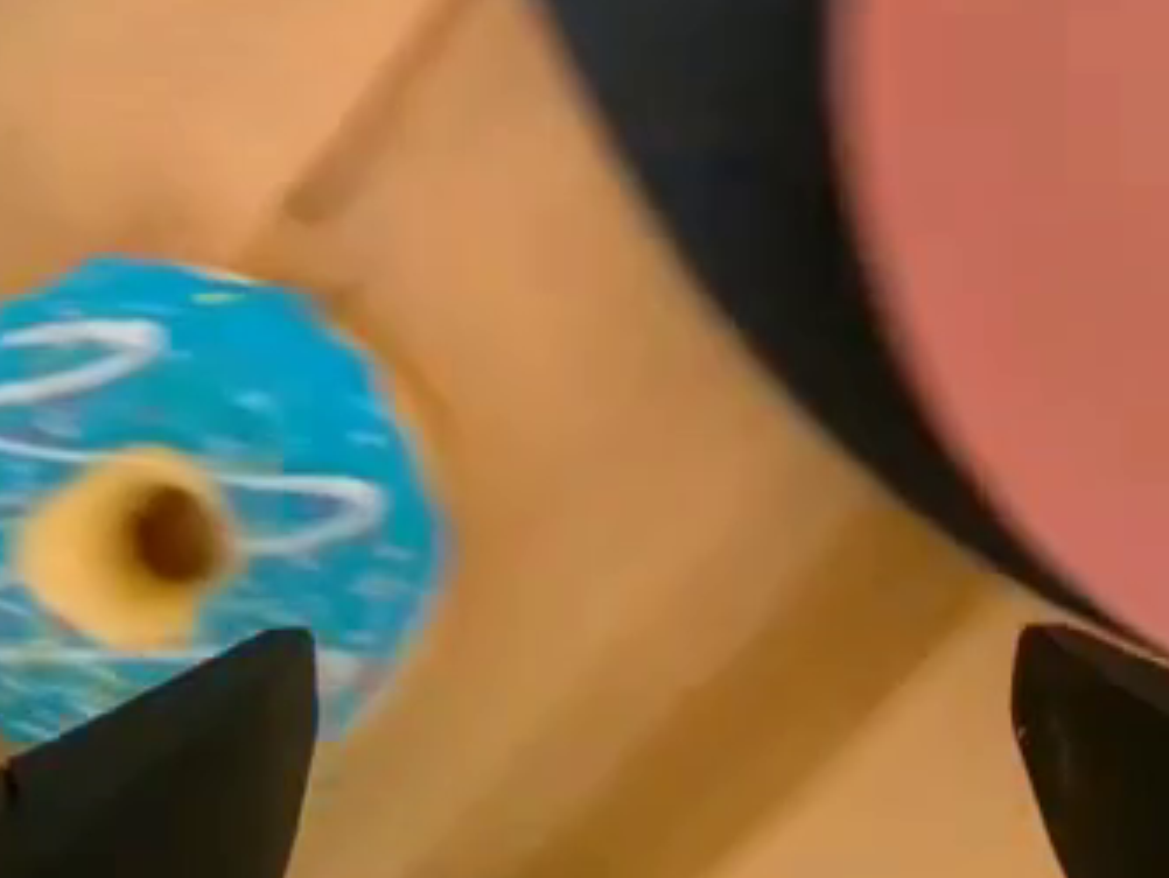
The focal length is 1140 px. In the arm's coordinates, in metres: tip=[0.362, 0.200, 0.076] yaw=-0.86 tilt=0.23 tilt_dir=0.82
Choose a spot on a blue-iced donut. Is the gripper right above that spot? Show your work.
Blue-iced donut: at (187, 358)
Where the gripper would land: (646, 538)
Offset right in the picture ≈ -0.067 m
Offset up in the picture ≈ 0.031 m
Picture right, in the arm's axes = (cos(yaw), sin(yaw)) = (cos(-0.86), sin(-0.86)) = (0.652, -0.758)
Picture up, in the arm's axes = (-sin(yaw), cos(yaw)) = (0.758, 0.652)
Move = offset right * picture right + offset up * picture up = -0.067 * (0.652, -0.758) + 0.031 * (0.758, 0.652) = (-0.020, 0.071) m
Goal = tip + move = (0.362, 0.200) + (-0.020, 0.071) = (0.342, 0.271) m
Length of the move = sqrt((-0.020)^2 + 0.071^2) = 0.074 m
Lined up (within 0.02 m)? 0.074 >= 0.02, so no
